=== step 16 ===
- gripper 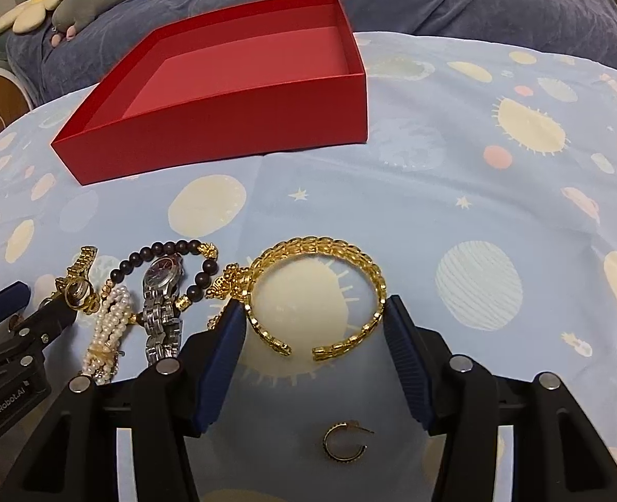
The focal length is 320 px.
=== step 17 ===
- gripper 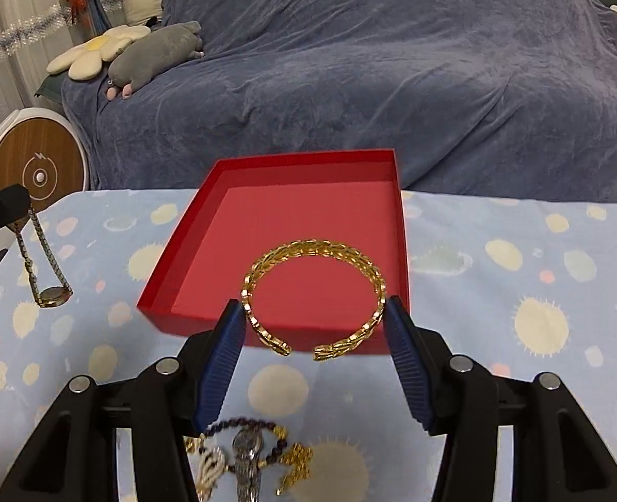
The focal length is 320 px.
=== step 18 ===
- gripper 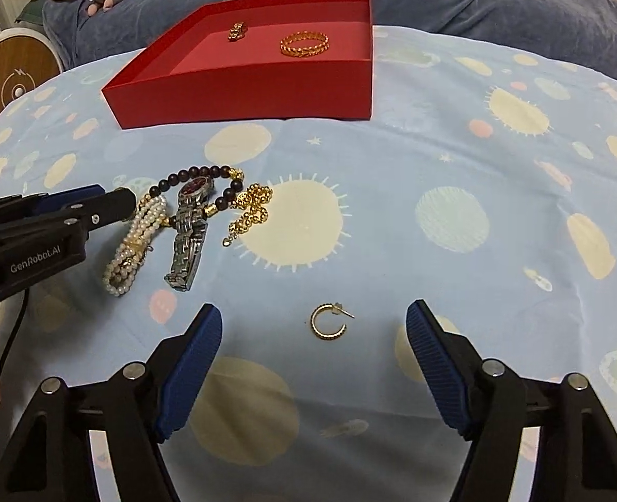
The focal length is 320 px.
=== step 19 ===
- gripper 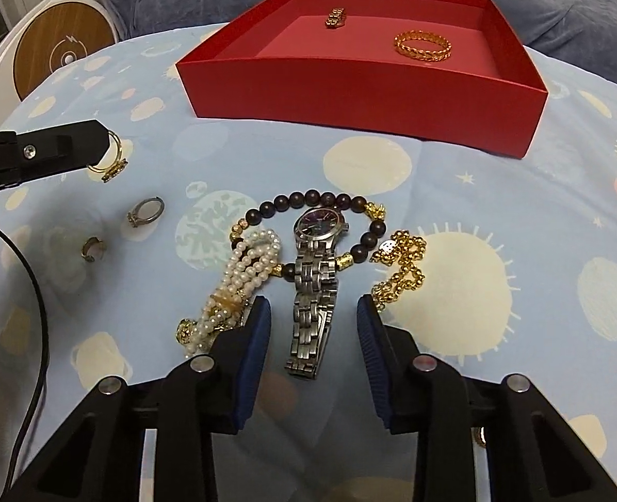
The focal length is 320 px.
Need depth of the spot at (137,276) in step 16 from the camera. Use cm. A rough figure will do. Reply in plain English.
Relative to the camera, the spot at (137,276) in step 16 sits at a depth of 16 cm.
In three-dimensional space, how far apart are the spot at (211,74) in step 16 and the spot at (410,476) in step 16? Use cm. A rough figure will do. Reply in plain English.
The straight-line distance between the spot at (211,74) in step 16 and the spot at (410,476) in step 16 is 35 cm.
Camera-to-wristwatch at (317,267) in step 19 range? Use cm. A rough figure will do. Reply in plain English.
The wristwatch at (317,267) in step 19 has a depth from the camera of 13 cm.
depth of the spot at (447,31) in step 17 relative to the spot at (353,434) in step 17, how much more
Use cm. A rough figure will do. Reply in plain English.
The spot at (447,31) in step 17 is farther from the camera than the spot at (353,434) in step 17 by 58 cm.
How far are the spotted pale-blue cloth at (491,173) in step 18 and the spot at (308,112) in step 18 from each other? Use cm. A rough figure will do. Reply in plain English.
The Euclidean distance from the spotted pale-blue cloth at (491,173) in step 18 to the spot at (308,112) in step 18 measures 14 cm.
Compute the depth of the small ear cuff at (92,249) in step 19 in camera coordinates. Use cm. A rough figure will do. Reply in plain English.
Relative to the camera, the small ear cuff at (92,249) in step 19 sits at a depth of 16 cm.
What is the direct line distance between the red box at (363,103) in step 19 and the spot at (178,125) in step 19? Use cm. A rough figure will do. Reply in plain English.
The segment joining the red box at (363,103) in step 19 and the spot at (178,125) in step 19 has a length of 14 cm.
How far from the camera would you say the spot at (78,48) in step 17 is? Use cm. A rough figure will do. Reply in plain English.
The spot at (78,48) in step 17 is at a depth of 89 cm.
